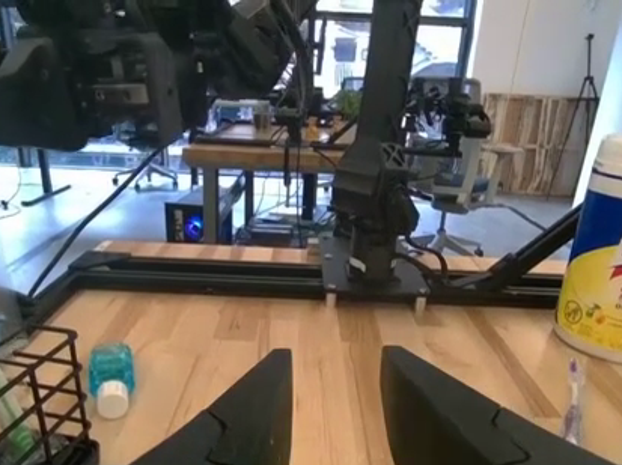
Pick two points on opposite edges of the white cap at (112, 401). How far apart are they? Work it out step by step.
True size ≈ 2.9 cm
Opposite edges: (112, 381), (112, 419)
Size in the image = 419 - 381 = 38 px
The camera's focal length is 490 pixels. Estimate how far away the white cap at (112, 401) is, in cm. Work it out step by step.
Depth = focal length * true size / size in the image = 490 * 2.9 / 38 = 37.4 cm
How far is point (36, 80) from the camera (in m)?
0.26
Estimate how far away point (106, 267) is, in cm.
62.4
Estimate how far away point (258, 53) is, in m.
0.37
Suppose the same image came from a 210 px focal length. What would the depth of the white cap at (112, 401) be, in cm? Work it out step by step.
Depth = focal length * true size / size in the image = 210 * 2.9 / 38 = 16.0 cm
